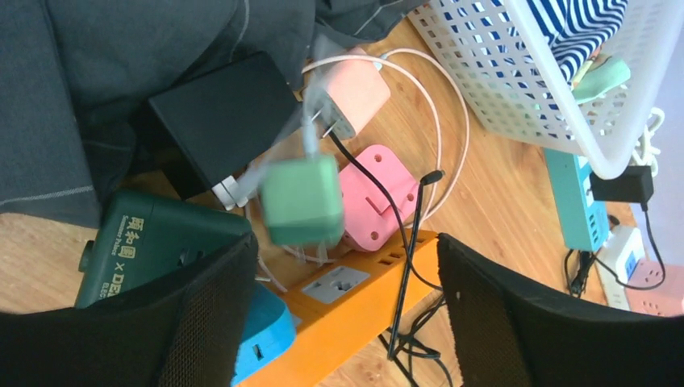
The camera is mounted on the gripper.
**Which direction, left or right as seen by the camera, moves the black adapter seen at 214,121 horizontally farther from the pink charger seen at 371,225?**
left

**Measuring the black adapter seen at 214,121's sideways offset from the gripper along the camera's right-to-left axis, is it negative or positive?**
positive

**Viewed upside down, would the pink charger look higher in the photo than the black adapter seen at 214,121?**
yes

